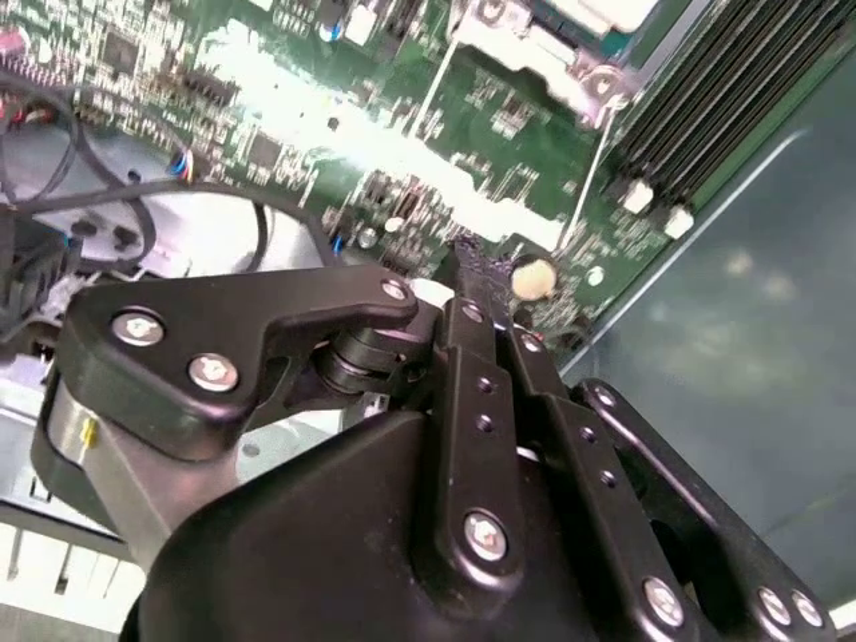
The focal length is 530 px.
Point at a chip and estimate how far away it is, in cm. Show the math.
Location: (121, 54)
Endpoints: (103, 48), (136, 59)
Size in pixels = sqrt((136 - 103)^2 + (59 - 48)^2) = 35 px
True size ≈ 1.2 cm
Distance = focal length * true size / size in pixels = 530 * 1.2 / 35 = 18.2 cm
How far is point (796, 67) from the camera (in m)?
0.18
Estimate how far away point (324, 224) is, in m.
0.23
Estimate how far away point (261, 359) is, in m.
0.08
